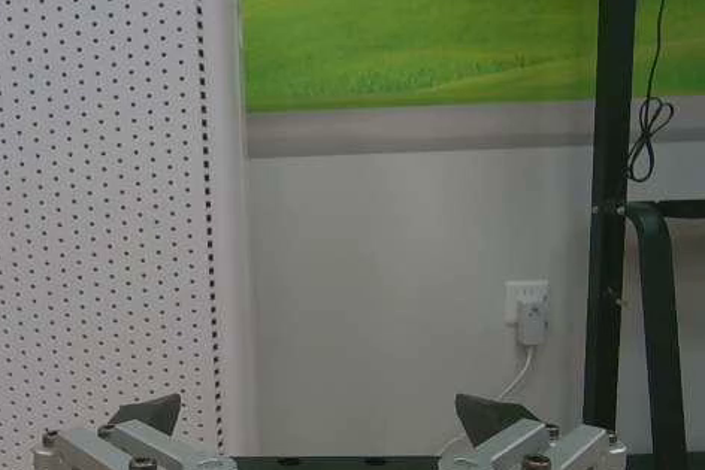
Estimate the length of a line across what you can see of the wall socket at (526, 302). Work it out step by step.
Real size: about 8.0 cm
Edge pixels: (505, 302), (547, 302)
Size in pixels = 547 - 505 = 42 px
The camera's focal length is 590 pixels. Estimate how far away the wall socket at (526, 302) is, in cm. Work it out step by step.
Depth = focal length * real size / size in pixels = 590 * 8.0 / 42 = 112.4 cm
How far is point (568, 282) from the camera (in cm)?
115.5
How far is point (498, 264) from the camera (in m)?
1.151
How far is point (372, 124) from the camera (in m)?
1.114
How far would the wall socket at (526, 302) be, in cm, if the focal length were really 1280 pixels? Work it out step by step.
Depth = focal length * real size / size in pixels = 1280 * 8.0 / 42 = 243.8 cm
